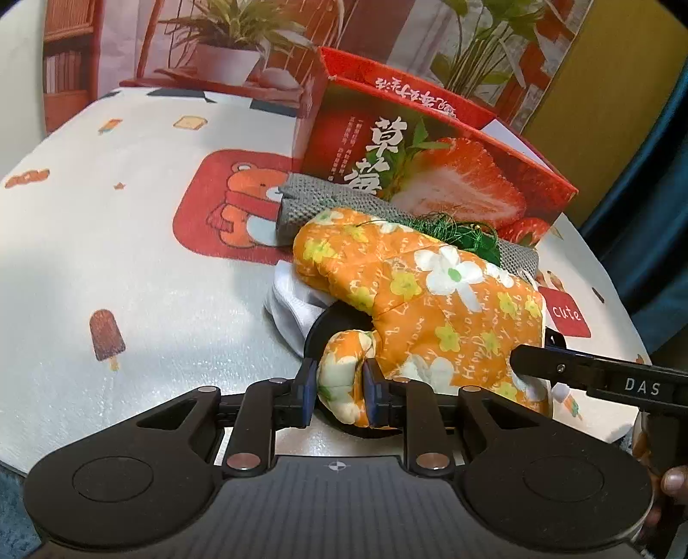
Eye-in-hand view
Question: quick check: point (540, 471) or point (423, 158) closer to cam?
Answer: point (540, 471)

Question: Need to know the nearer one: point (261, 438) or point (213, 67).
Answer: point (261, 438)

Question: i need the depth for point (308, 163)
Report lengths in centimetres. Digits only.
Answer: 26.2

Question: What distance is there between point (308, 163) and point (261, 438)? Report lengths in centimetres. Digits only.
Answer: 24.0

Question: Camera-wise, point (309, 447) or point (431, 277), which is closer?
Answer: point (309, 447)

